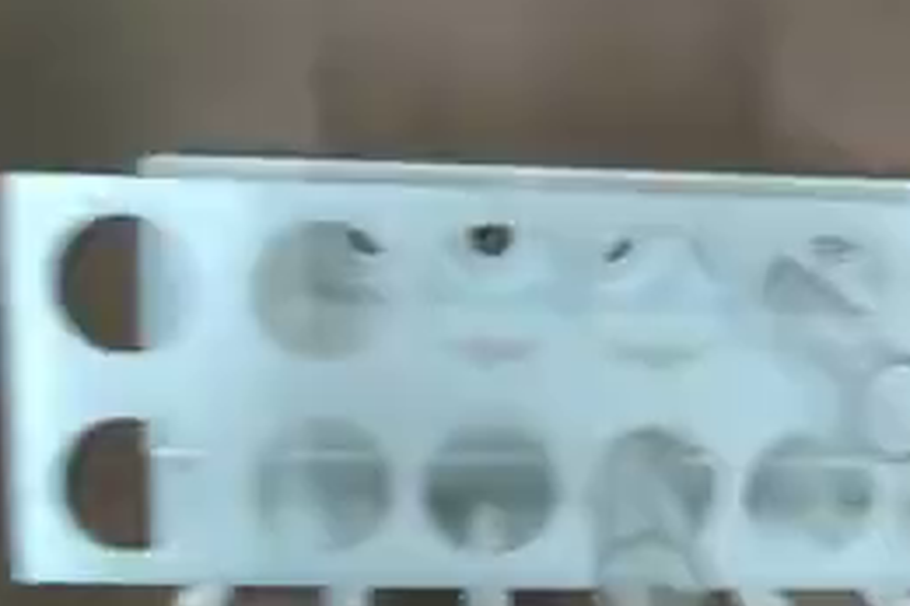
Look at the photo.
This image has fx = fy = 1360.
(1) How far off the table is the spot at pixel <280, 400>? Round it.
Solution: 10 cm
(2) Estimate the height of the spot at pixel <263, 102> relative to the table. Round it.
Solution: 0 cm
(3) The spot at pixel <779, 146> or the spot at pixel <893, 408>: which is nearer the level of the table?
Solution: the spot at pixel <779, 146>
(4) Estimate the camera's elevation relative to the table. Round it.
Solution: 32 cm
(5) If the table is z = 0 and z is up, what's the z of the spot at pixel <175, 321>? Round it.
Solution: 9 cm
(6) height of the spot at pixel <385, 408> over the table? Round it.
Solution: 10 cm
